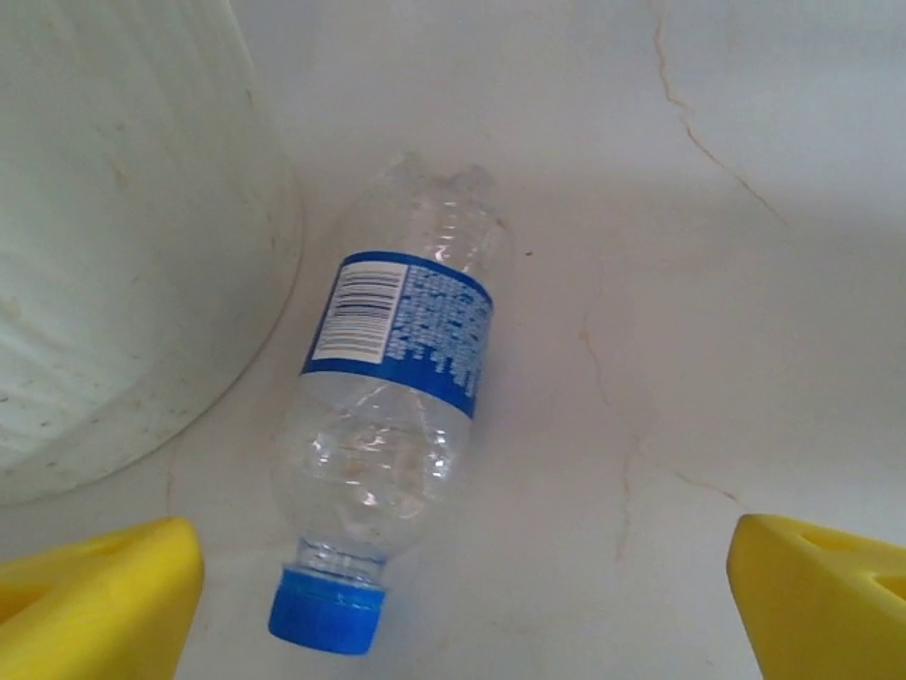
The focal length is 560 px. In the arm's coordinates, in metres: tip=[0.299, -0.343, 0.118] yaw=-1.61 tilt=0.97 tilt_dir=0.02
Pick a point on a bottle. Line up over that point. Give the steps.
Bottle: at (378, 424)
Where the gripper would land: (489, 597)
Error right in the picture ~ -0.027 m
Error up in the picture ~ 0.040 m
Picture right, in the arm's axes = (cos(yaw), sin(yaw)) = (cos(-1.61), sin(-1.61)) = (-0.039, -0.999)
Picture up, in the arm's axes = (-sin(yaw), cos(yaw)) = (0.999, -0.039)
Move = error right * picture right + error up * picture up = -0.027 * (-0.039, -0.999) + 0.040 * (0.999, -0.039) = (0.041, 0.025) m
Goal = tip + move = (0.299, -0.343) + (0.041, 0.025) = (0.340, -0.318) m
Length of the move = sqrt(0.041**2 + 0.025**2) = 0.048 m
Lined up already (within 0.02 m)? 0.048 >= 0.02, so no
